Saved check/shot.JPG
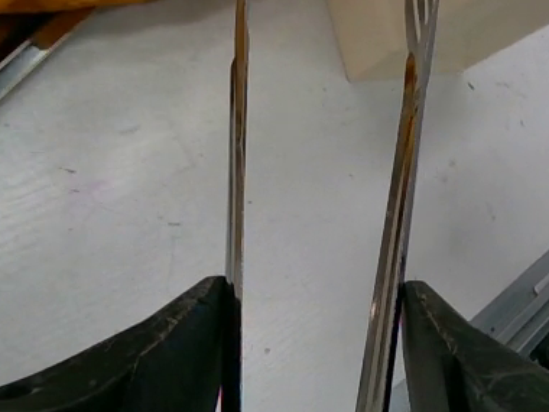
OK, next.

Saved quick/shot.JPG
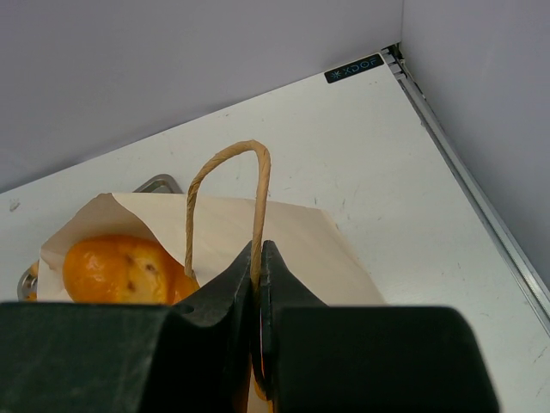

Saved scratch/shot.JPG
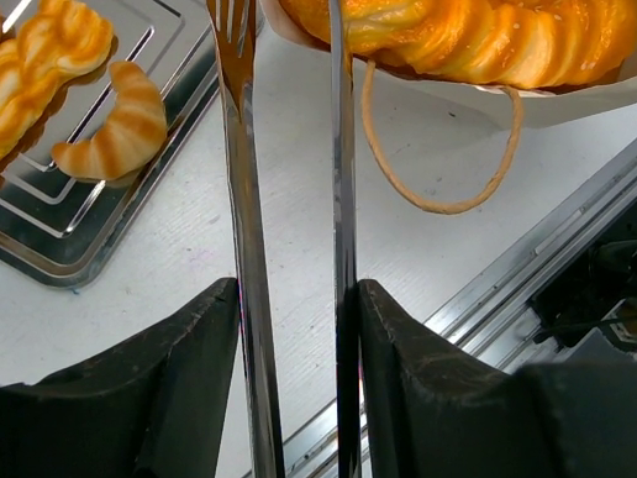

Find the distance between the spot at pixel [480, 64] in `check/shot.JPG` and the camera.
45.6 centimetres.
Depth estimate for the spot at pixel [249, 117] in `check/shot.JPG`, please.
34.4 centimetres.
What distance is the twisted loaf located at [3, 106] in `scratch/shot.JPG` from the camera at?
41.1 centimetres.
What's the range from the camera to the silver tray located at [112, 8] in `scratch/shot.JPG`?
46.1 centimetres.
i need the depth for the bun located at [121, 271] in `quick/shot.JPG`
26.7 centimetres.
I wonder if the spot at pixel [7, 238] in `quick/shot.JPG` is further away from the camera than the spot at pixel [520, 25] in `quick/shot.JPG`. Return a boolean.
True
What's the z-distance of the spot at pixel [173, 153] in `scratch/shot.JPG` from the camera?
45.9 centimetres.
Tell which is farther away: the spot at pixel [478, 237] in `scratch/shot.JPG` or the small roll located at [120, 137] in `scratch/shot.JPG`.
The spot at pixel [478, 237] in `scratch/shot.JPG`.
